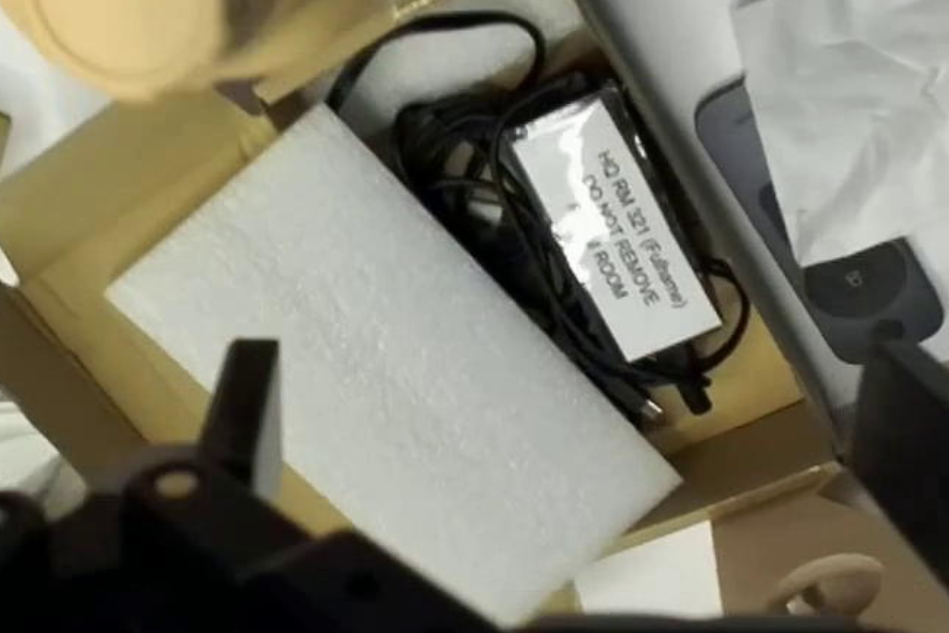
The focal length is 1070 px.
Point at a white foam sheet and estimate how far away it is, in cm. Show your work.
Position in the image: (391, 372)
Endpoints: (301, 473), (496, 287)
Span in the image = √((496 − 301)² + (473 − 287)²) = 269 px
Physical span ≈ 11.2 cm
Distance from the camera = focal length × physical span / span in the image = 1070 × 11.2 / 269 = 44.6 cm
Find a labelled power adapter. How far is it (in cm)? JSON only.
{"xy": [622, 230], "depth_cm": 40.2}
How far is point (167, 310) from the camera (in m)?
0.424
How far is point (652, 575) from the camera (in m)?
0.542
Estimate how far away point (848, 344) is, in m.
0.458
